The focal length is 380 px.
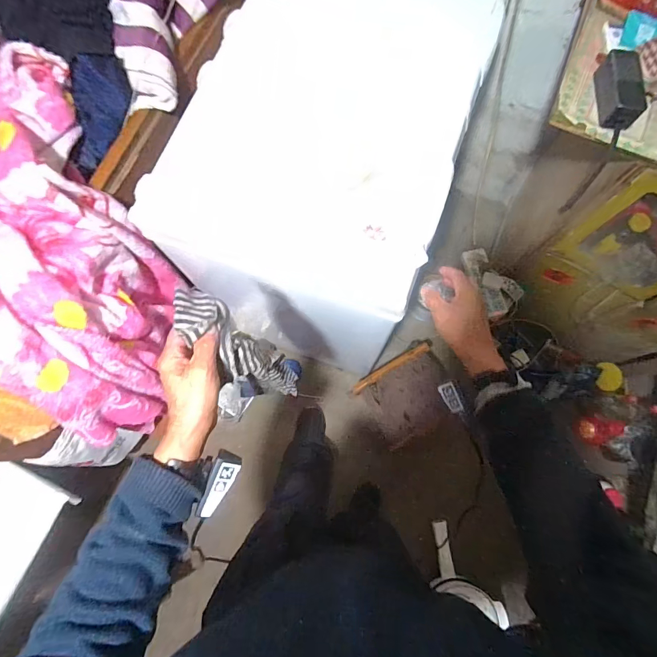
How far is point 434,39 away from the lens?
821 millimetres

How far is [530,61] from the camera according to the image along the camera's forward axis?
108.1 centimetres

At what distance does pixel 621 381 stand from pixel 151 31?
5.390ft

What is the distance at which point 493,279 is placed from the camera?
1150 mm

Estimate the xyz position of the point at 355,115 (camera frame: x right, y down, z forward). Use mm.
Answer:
(66, -500, 913)

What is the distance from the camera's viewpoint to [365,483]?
4.302ft

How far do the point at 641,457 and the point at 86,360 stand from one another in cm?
164.2

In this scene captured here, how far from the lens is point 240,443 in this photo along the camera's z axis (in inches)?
53.47

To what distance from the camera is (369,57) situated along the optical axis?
846mm

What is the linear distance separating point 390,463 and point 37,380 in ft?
3.380

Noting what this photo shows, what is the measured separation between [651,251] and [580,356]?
0.432m

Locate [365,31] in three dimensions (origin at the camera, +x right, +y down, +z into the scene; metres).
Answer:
(0.082, -0.644, 0.848)

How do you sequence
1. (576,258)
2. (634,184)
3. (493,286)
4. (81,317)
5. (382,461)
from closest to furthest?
(81,317), (634,184), (576,258), (493,286), (382,461)

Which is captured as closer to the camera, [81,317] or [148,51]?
[81,317]

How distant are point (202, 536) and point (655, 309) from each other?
4.929 feet

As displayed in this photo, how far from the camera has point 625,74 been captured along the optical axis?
0.649 m

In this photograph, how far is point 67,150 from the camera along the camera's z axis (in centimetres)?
80.0

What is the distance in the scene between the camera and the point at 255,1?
82.3 centimetres

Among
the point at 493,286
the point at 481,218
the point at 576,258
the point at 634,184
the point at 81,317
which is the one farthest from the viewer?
the point at 481,218

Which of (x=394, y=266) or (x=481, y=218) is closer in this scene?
(x=394, y=266)

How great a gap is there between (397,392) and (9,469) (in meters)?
1.010

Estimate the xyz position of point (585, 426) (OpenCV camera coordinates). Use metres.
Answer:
(0.886, 0.341, 1.279)

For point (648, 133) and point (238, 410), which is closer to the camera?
point (648, 133)
